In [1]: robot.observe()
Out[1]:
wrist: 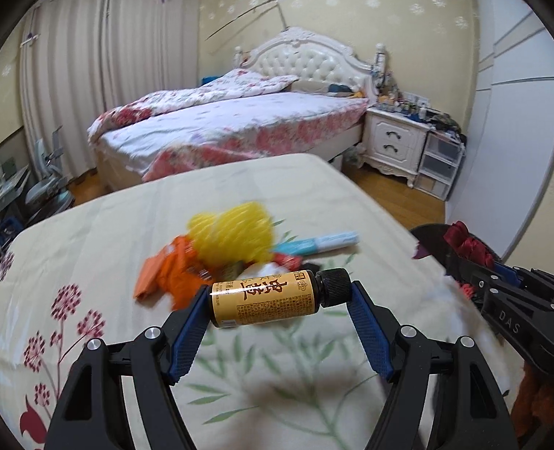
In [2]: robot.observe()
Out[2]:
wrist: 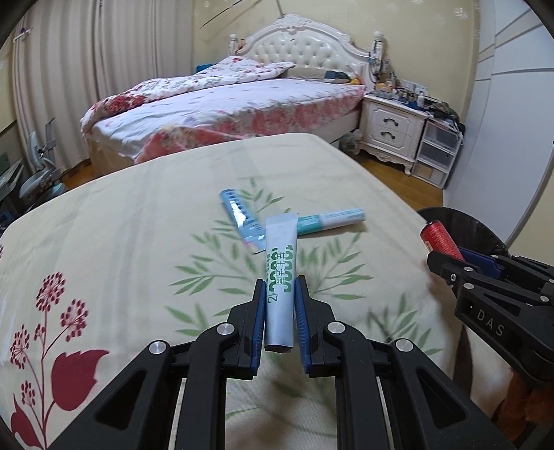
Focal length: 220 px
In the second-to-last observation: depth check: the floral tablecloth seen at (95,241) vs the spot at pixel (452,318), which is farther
floral tablecloth seen at (95,241)
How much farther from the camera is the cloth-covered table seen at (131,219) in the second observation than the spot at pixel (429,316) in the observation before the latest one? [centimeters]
6.2
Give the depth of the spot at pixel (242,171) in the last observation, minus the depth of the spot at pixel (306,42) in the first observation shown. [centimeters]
-144.1
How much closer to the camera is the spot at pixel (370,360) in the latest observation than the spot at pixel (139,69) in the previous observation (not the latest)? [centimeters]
175.2
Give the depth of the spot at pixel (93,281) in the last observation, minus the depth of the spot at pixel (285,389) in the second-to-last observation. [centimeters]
3.0
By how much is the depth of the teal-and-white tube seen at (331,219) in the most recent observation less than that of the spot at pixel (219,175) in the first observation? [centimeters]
16.6
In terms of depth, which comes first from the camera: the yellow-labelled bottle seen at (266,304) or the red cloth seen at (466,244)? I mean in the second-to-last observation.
yellow-labelled bottle
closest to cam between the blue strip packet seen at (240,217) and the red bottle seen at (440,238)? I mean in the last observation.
red bottle
